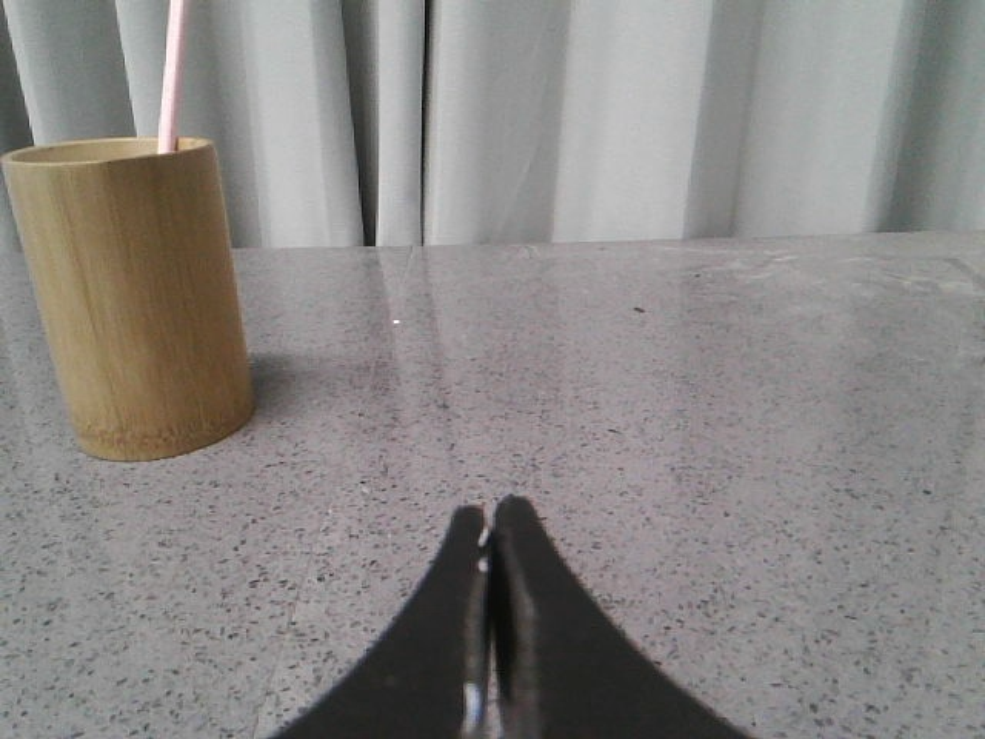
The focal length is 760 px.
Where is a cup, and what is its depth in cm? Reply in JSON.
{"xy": [120, 222], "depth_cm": 29.1}
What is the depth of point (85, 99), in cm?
65.8
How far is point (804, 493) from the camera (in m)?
0.298
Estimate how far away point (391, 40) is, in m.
0.615
